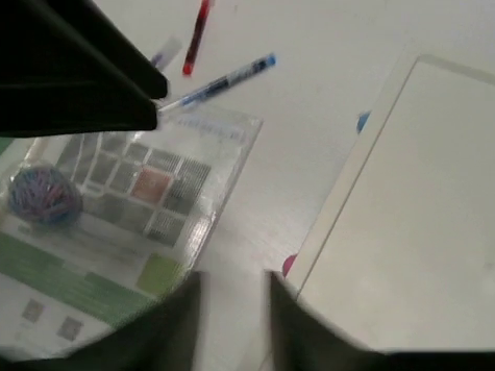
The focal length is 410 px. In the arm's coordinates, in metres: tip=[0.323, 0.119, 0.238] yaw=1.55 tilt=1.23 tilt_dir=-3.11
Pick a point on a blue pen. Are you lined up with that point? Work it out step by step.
Blue pen: at (224, 83)
Going straight down, the gripper lands at: (280, 340)
Error right in the image ≈ -0.058 m
Error up in the image ≈ 0.271 m
Image right, in the arm's axes = (cos(yaw), sin(yaw)) = (cos(1.55), sin(1.55)) = (0.021, 1.000)
Image up, in the arm's axes = (-sin(yaw), cos(yaw)) = (-1.000, 0.021)
Move = error right × image right + error up × image up = -0.058 × (0.021, 1.000) + 0.271 × (-1.000, 0.021) = (-0.272, -0.052) m
Target = tip + move = (0.323, 0.119) + (-0.272, -0.052) = (0.051, 0.067) m
Length of the move = √((-0.272)² + (-0.052)²) = 0.277 m
Lined up (within 0.02 m)? 0.277 ≥ 0.02, so no
